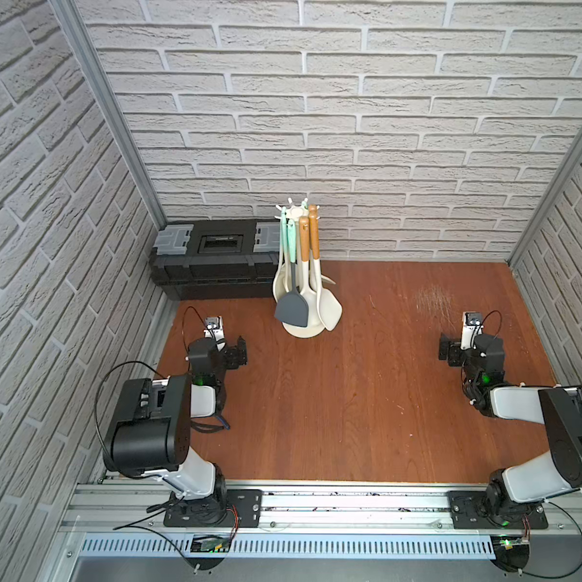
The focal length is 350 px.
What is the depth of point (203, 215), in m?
1.130
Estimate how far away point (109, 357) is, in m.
0.882
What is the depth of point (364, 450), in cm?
83.4
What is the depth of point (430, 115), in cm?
88.9
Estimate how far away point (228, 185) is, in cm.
104.7
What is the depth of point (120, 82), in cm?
83.0
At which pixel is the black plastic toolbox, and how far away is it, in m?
(189, 260), 0.985 m
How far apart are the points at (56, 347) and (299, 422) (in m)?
0.548
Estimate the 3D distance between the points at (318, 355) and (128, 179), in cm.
71.5
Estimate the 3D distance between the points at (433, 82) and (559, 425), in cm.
76.6
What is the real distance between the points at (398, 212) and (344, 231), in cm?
18.5
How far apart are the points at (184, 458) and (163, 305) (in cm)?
78.2
